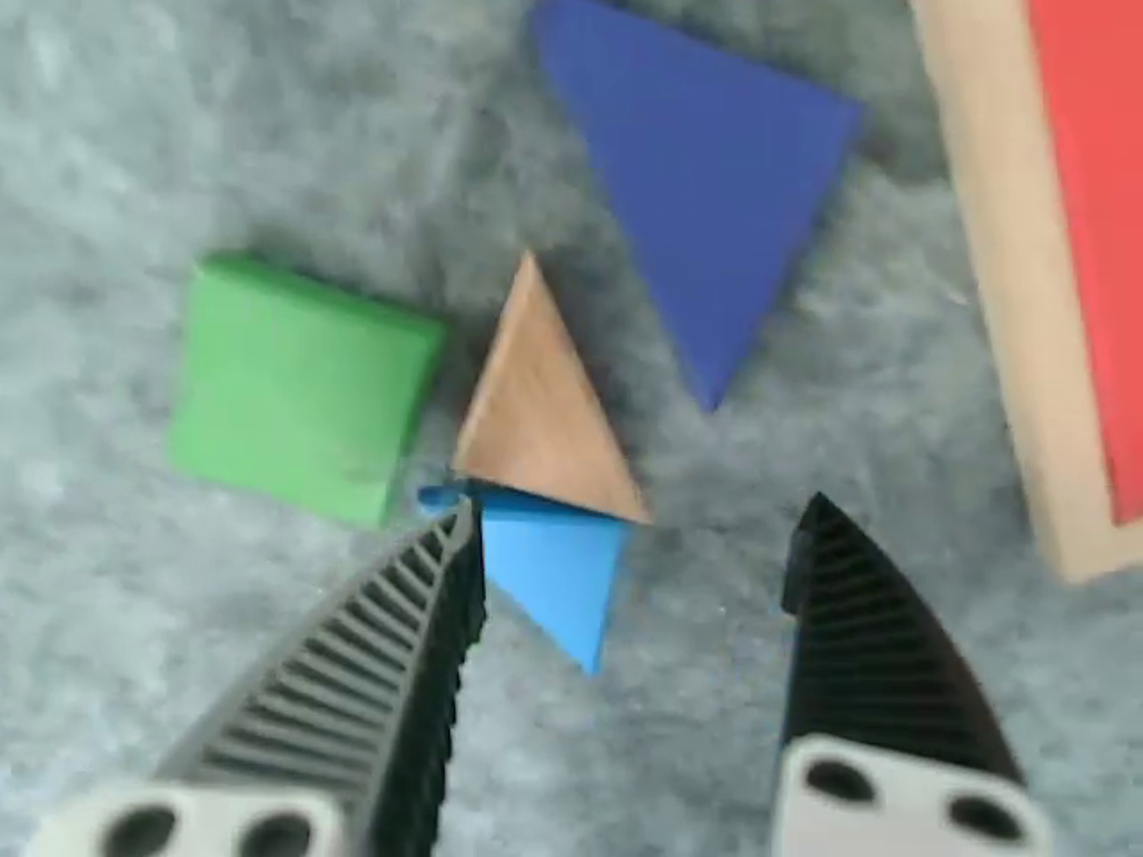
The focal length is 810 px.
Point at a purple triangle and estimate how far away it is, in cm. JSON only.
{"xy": [706, 161], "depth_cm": 9.5}
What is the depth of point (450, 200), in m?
0.106
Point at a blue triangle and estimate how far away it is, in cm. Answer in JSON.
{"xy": [545, 557], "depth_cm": 12.2}
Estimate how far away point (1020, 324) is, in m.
0.111
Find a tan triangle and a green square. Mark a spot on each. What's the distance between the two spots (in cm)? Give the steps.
Tan triangle: pixel (543, 402), depth ≈ 11.1 cm
Green square: pixel (293, 390), depth ≈ 10.9 cm
Difference across the image ≈ 3.4 cm
Depth difference = 11.1 - 10.9 = 0.2 cm
Distance = √(difference across the image² + depth difference²) = √(3.4² + 0.2²) = 3.4 cm
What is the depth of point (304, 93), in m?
0.100
